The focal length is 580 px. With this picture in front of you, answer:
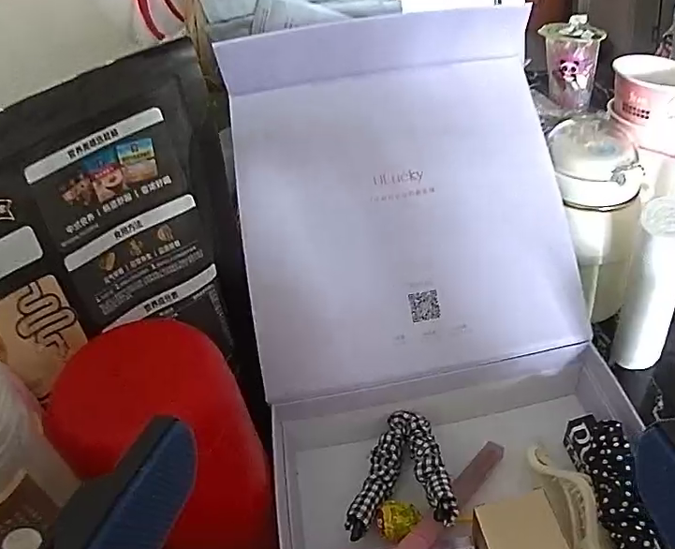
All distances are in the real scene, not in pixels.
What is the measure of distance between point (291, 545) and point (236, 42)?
318 mm

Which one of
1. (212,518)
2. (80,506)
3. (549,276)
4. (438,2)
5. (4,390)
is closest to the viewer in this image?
(80,506)

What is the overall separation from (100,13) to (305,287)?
0.449 meters

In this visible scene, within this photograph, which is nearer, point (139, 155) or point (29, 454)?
point (29, 454)

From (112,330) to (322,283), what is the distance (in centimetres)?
14.2

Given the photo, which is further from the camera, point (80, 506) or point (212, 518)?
point (212, 518)

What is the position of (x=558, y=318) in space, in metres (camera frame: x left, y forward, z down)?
(-0.149, 0.368, 0.030)

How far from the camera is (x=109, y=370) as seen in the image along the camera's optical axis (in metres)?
0.274

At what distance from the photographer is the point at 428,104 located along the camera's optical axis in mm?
401

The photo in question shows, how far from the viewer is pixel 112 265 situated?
32.1 cm

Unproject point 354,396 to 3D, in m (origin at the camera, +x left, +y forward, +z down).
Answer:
(-0.010, 0.370, 0.080)

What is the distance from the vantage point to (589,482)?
0.307 metres

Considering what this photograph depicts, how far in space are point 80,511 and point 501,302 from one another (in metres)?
0.327

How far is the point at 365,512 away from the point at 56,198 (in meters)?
0.254

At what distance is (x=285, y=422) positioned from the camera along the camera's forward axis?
0.377 meters

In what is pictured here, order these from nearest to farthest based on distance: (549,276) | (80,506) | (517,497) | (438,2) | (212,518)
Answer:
(80,506)
(212,518)
(517,497)
(549,276)
(438,2)

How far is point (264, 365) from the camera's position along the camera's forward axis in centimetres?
37.0

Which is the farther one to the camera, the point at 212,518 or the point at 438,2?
the point at 438,2

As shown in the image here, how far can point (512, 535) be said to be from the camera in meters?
0.285

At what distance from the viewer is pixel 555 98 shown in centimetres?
74.3

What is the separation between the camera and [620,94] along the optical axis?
1.505 feet

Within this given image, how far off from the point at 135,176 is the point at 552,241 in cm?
27.5

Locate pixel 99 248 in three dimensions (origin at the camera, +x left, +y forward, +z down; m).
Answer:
(0.139, 0.314, -0.014)
